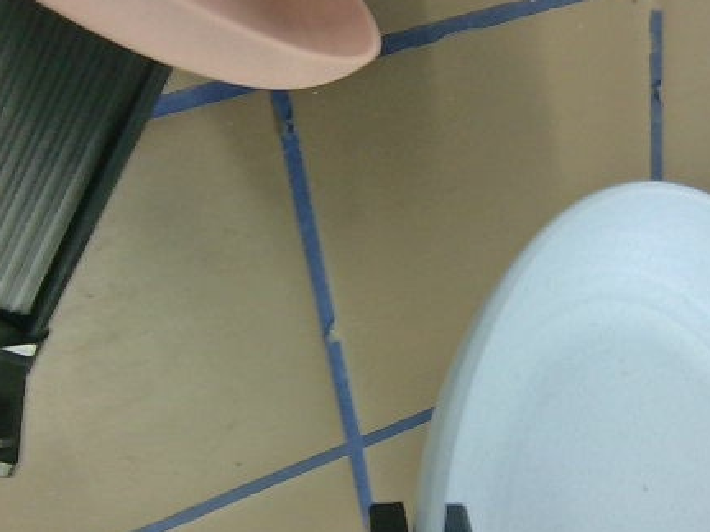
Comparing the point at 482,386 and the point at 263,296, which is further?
the point at 263,296

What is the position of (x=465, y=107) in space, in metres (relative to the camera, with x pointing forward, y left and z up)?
(0.437, -0.063, 0.091)

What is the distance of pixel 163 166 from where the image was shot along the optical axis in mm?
382

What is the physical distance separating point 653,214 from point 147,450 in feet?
1.043

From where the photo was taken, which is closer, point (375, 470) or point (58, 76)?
point (58, 76)

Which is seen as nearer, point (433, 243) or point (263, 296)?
point (263, 296)

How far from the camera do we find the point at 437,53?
42.0 centimetres

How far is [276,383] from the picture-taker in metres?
0.450

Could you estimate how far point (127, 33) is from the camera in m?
0.185

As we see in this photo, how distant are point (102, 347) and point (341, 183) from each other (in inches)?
6.10

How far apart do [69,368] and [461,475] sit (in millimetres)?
292

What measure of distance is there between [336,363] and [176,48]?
0.293 metres

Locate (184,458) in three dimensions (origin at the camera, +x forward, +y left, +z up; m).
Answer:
(0.442, 0.099, -0.113)

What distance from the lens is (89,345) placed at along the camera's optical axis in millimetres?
398

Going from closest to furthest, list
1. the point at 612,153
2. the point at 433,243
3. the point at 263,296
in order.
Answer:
the point at 263,296 → the point at 433,243 → the point at 612,153

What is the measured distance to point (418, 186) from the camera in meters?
0.443

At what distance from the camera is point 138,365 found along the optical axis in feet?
1.352

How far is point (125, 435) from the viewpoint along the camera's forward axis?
423 millimetres

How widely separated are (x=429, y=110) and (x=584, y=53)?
4.19 inches

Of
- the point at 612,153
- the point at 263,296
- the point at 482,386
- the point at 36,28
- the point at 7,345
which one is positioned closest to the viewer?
the point at 482,386

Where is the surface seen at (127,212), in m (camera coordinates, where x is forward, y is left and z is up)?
(0.383, 0.114, 0.027)

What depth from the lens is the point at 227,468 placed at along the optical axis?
45.6cm

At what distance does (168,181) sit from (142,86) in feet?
0.177
